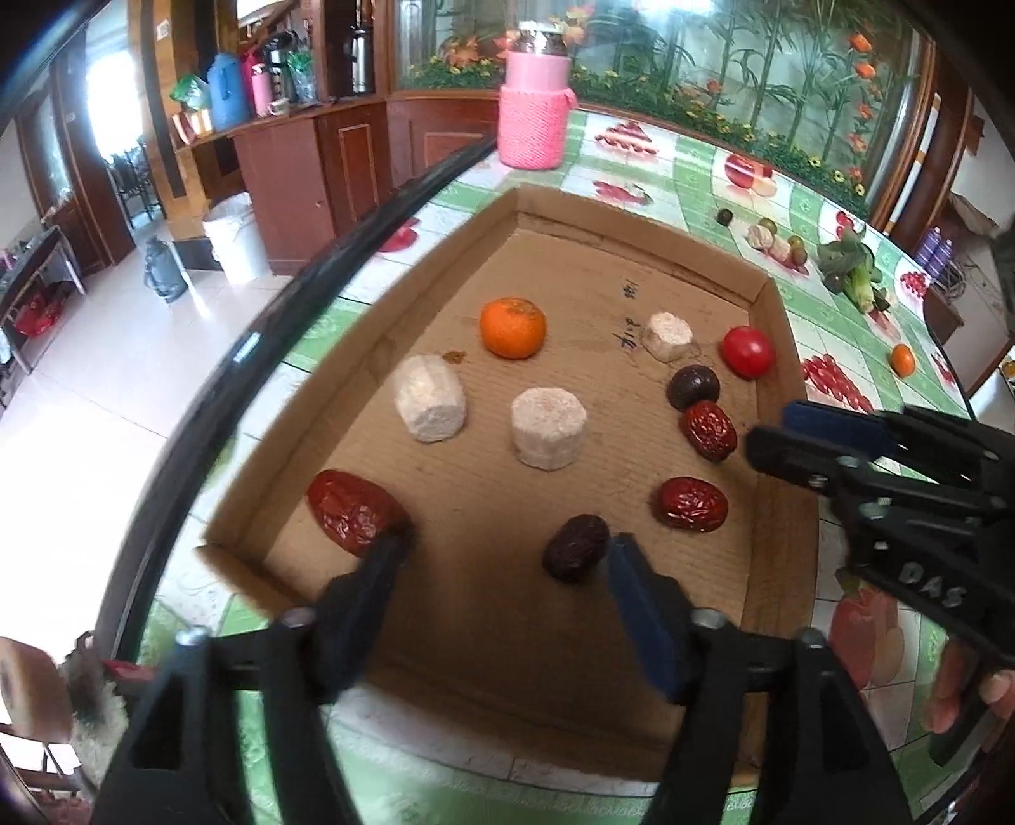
Operator: Considering only the dark brown date @ x=576, y=548 and the red tomato @ x=745, y=348, is the red tomato @ x=745, y=348 in the foreground or the background?
Robot: the background
Operator: Counting pixel columns from the left edge, does the dark brown date @ x=576, y=548 sit in a lower-numbered column than the red tomato @ x=745, y=348?
Robot: yes
Operator: Suppose the picture is mirrored left-to-right. Is the red tomato @ x=745, y=348 then to the left or right of the dark brown date @ x=576, y=548?
Robot: left
Operator: Which statement about distance from the camera is false: the red tomato @ x=745, y=348 is nearer or the dark brown date @ x=576, y=548 is nearer?
Robot: the red tomato is nearer
Operator: Suppose the wrist-camera picture is spun 180 degrees. Of the dark brown date @ x=576, y=548 or the red tomato @ x=745, y=348, which ends up closer to the image's top?
Robot: the dark brown date
